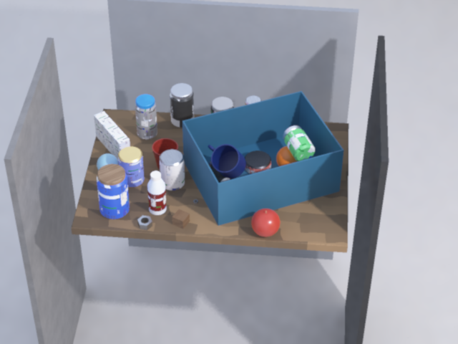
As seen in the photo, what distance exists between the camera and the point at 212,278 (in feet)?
13.98

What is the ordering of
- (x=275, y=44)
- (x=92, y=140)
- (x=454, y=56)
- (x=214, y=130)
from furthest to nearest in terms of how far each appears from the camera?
(x=454, y=56)
(x=92, y=140)
(x=275, y=44)
(x=214, y=130)

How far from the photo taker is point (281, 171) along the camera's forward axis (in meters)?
3.12

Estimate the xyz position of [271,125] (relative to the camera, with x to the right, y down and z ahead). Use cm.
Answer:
(13.6, -14.7, 340.8)

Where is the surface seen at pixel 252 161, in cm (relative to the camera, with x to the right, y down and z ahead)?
(7.2, -3.2, 331.8)

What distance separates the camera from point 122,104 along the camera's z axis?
3875mm

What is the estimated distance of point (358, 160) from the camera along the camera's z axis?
4.78m

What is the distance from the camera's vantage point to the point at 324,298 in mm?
4189

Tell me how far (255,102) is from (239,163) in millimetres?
296

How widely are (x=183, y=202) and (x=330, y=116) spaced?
827mm

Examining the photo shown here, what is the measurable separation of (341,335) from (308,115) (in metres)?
1.08

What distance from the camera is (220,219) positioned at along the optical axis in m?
3.15

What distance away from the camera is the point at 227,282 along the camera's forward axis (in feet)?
13.93

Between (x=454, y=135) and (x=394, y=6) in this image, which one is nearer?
(x=454, y=135)

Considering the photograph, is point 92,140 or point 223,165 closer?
point 223,165

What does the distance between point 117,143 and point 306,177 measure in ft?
1.98

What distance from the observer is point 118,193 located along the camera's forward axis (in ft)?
10.22
